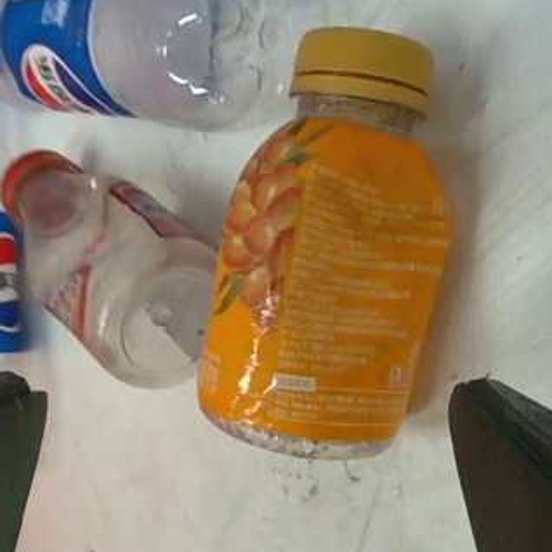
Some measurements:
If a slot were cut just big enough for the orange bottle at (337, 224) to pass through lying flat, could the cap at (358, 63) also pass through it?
yes
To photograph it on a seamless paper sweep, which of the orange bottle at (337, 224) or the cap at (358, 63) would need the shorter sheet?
the cap
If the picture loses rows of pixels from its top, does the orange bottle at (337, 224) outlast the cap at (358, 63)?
yes
